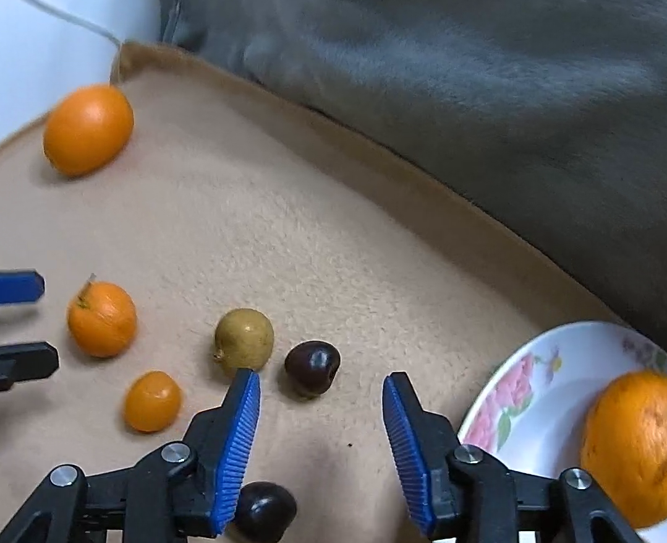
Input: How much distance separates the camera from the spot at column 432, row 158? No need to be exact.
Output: about 20 cm
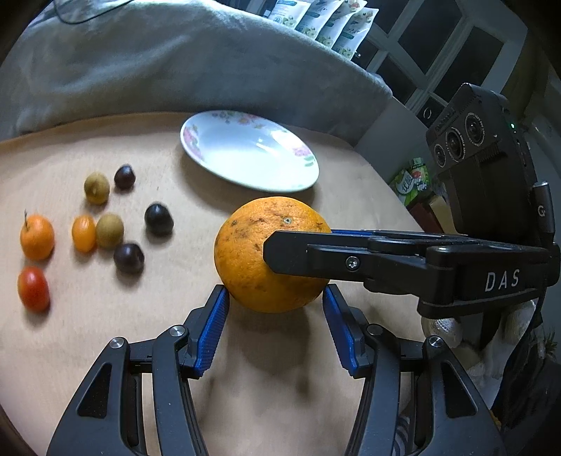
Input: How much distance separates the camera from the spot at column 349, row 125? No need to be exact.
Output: about 42 cm
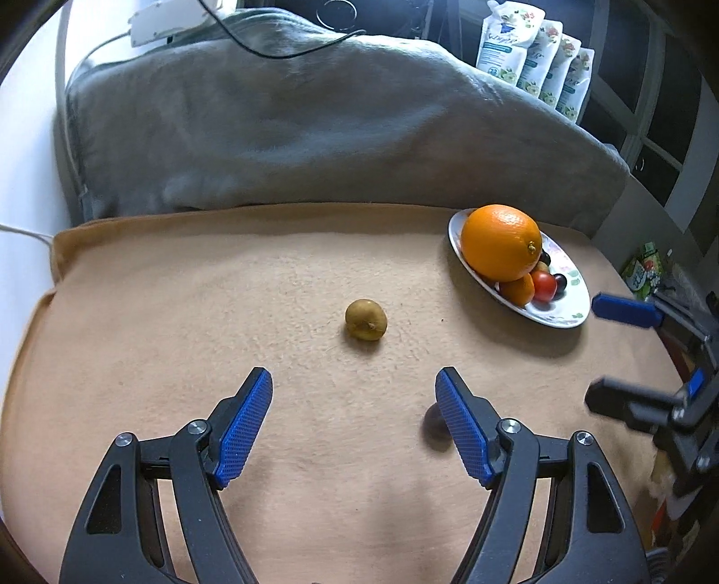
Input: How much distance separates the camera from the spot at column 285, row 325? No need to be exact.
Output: about 19 cm
